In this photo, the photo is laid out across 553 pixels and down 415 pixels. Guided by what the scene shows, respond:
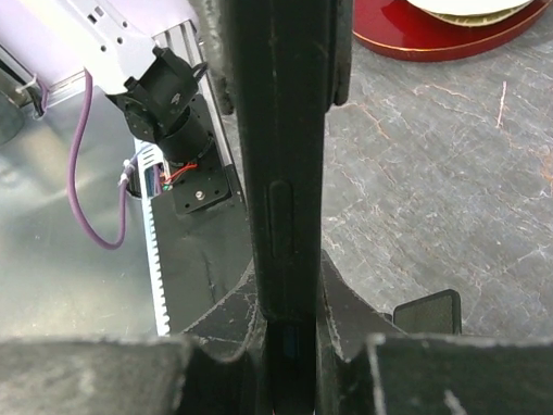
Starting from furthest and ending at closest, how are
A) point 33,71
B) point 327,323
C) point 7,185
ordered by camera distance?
point 33,71 > point 7,185 > point 327,323

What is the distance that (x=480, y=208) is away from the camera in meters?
0.407

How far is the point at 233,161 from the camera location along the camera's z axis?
54.8 centimetres

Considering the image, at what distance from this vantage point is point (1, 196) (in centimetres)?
66.5

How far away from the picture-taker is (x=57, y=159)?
668mm

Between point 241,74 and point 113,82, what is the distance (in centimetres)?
41.7

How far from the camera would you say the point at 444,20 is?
497 millimetres

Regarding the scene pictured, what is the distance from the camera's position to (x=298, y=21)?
54mm

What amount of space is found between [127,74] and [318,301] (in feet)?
1.298

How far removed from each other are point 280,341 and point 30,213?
2.115ft

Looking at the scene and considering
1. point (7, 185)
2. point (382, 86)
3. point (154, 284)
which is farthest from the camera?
point (7, 185)

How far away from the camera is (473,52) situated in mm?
498

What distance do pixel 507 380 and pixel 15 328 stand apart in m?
0.606

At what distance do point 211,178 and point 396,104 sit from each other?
0.243 m

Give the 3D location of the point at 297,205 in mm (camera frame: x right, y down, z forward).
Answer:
(4, 0, 73)

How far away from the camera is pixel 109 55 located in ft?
1.353

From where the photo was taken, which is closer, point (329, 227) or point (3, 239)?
point (329, 227)

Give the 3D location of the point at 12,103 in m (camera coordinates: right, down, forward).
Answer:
(-0.441, -0.174, 0.727)

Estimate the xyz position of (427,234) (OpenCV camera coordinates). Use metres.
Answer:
(0.149, 0.026, 0.412)

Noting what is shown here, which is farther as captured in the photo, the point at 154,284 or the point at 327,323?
the point at 154,284

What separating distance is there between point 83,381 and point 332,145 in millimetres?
489

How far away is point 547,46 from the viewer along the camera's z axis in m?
0.477

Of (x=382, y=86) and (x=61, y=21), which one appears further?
(x=382, y=86)
